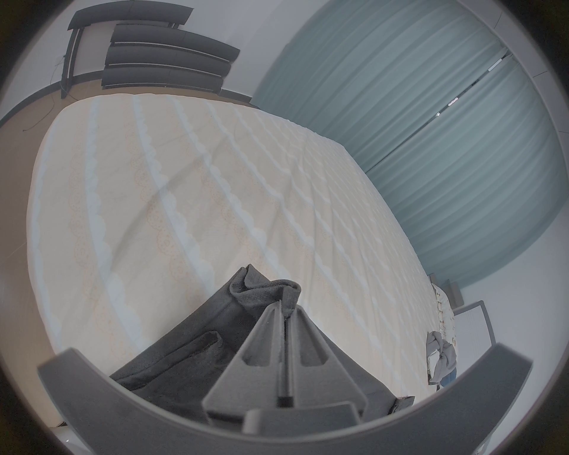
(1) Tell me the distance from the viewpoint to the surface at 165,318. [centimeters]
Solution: Depth: 9.2 centimeters.
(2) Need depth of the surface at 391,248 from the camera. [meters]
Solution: 0.528 meters or so.
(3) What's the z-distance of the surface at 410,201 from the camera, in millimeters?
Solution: The camera is 1156 millimeters from the surface at 410,201.
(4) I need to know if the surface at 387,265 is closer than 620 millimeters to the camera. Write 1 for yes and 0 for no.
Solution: 1
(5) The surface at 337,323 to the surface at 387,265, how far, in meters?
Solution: Straight line: 0.325 meters.
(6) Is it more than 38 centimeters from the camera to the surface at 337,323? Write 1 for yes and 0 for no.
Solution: 0
